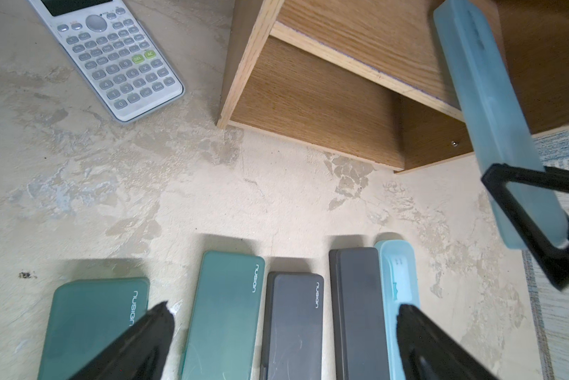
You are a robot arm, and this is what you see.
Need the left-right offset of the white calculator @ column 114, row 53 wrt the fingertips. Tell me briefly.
Close to 182 mm left.
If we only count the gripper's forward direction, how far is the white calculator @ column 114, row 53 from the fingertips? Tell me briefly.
216 mm in the pointing direction.
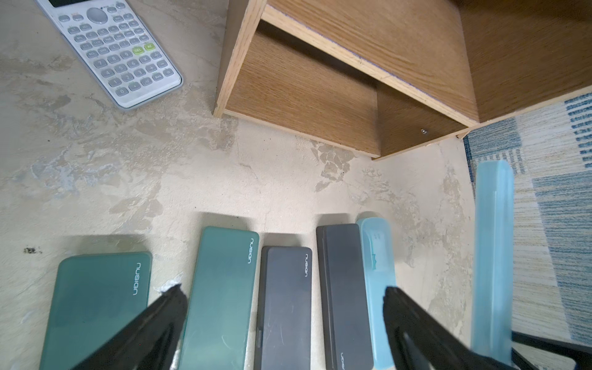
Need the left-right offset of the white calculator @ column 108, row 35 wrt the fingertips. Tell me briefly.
Close to 201 mm left.
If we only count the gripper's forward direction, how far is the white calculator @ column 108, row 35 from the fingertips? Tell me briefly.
214 mm in the pointing direction.
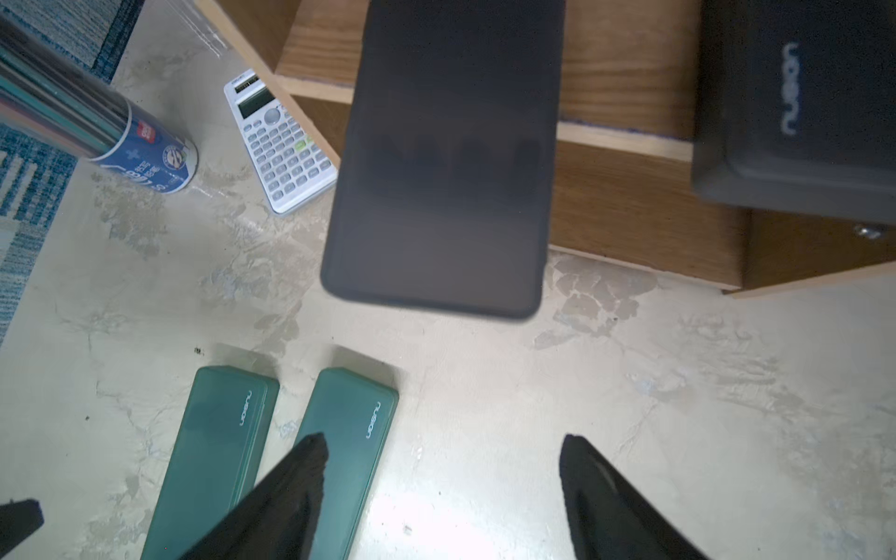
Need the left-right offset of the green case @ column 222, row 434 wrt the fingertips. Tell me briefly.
Close to 194 mm left.
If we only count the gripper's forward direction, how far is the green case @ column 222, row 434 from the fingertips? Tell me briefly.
124 mm in the pointing direction.
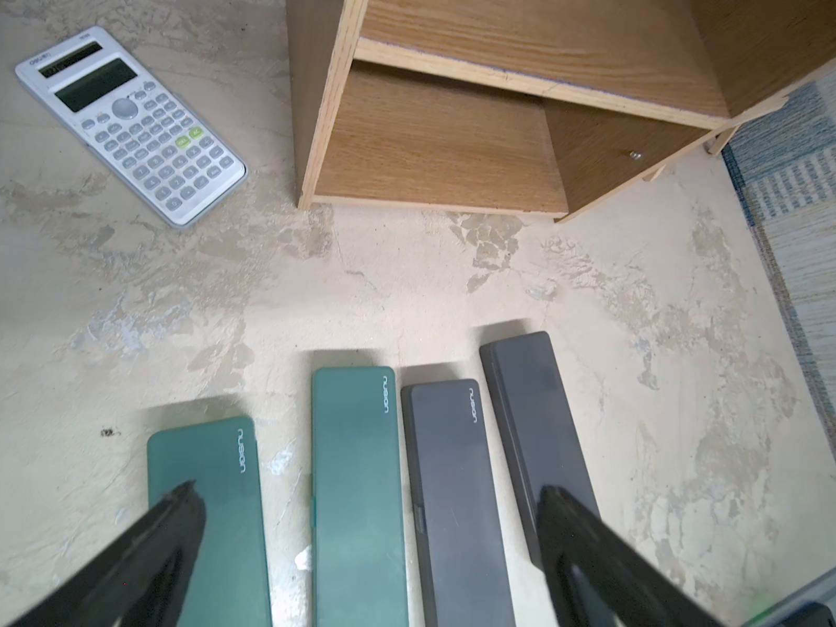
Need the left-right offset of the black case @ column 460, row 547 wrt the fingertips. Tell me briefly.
Close to 68 mm right.
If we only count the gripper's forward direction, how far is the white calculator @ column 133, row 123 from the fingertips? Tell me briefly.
253 mm in the pointing direction.
